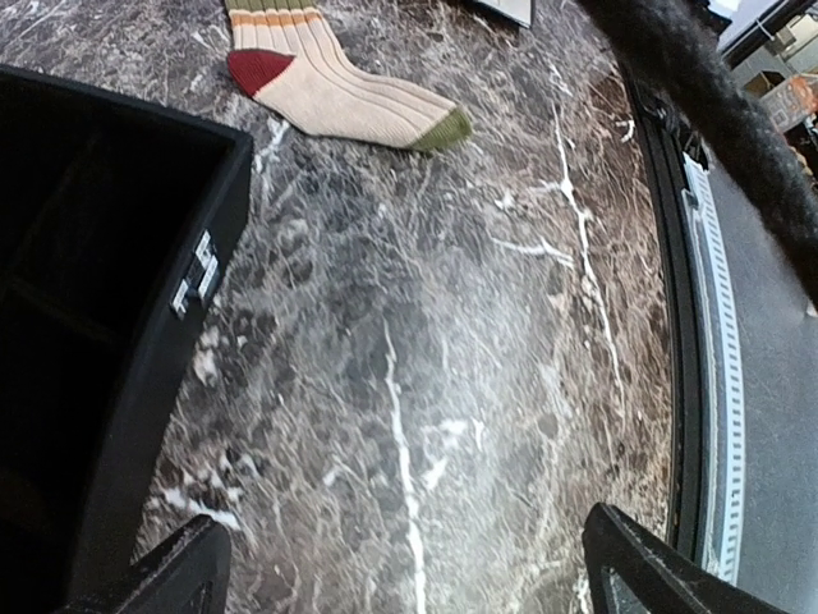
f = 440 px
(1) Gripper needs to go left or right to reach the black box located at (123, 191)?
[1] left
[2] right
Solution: [1] left
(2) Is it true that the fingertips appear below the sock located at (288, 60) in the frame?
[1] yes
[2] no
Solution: [1] yes
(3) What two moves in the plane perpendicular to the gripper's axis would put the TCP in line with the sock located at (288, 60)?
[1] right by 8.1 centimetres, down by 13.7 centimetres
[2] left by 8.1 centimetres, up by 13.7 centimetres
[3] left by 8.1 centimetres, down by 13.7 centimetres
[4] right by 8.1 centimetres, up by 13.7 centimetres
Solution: [2] left by 8.1 centimetres, up by 13.7 centimetres
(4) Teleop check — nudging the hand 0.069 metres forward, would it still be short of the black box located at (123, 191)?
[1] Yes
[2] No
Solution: [1] Yes
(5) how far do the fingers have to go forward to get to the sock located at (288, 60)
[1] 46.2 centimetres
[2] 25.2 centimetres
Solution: [2] 25.2 centimetres
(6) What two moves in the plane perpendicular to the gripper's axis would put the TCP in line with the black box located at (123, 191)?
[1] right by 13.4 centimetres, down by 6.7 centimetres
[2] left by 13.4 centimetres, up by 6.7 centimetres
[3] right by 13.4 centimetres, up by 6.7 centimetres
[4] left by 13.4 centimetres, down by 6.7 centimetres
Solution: [2] left by 13.4 centimetres, up by 6.7 centimetres
